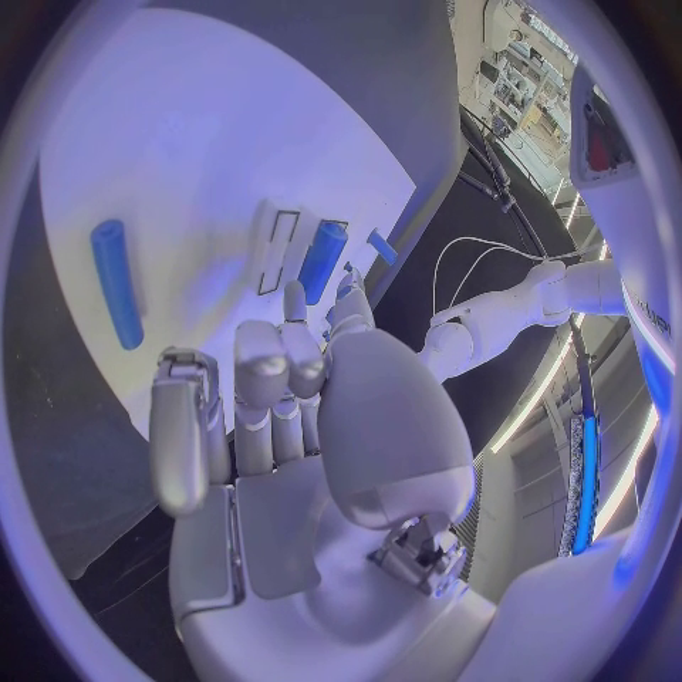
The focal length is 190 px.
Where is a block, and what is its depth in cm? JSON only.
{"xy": [321, 259], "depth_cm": 14.1}
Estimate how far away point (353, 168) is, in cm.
13.5
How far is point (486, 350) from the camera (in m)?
0.292
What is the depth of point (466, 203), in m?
0.518
